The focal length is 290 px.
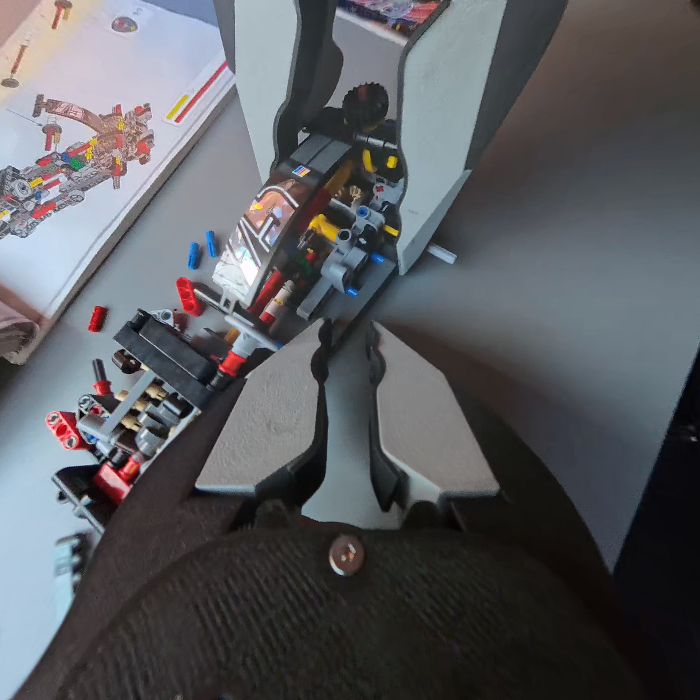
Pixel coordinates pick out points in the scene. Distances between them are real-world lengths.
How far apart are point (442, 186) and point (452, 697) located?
0.13 meters

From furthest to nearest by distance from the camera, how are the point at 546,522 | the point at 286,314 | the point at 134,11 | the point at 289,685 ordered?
the point at 134,11
the point at 286,314
the point at 546,522
the point at 289,685

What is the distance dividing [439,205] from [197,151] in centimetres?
18.1

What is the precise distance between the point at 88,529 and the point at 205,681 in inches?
6.52

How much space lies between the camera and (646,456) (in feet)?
0.46

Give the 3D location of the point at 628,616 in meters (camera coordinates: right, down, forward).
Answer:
(0.124, 0.118, 0.130)

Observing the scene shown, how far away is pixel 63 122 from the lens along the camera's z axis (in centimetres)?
21.0

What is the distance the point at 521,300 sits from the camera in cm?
16.2

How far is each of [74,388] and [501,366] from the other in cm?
23.7

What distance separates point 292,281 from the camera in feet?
0.50

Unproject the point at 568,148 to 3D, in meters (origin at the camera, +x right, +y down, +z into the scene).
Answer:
(0.135, -0.125, 0.182)

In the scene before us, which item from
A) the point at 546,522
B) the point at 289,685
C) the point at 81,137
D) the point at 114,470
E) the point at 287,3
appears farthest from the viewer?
the point at 81,137

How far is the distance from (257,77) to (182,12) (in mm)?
229

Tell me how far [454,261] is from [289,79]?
11.4cm

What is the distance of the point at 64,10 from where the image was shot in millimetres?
236

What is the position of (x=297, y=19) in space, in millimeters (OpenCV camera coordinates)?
(-17, -104, 93)

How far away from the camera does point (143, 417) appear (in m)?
0.12

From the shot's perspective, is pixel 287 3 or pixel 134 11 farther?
pixel 134 11

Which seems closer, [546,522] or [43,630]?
[546,522]

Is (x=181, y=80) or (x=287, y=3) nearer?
(x=287, y=3)

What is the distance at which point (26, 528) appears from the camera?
0.15 m

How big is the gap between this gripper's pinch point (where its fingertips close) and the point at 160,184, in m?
0.16

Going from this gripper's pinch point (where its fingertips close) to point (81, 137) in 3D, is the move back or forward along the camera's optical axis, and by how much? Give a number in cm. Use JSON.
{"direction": "forward", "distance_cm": 5.3}

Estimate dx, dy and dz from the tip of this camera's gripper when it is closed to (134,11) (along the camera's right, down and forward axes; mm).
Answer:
(-170, -253, 80)

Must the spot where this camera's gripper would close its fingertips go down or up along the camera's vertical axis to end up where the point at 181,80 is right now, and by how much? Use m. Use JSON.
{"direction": "up", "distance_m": 0.180}

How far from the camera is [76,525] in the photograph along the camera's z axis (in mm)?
149

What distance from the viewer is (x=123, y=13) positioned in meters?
0.23
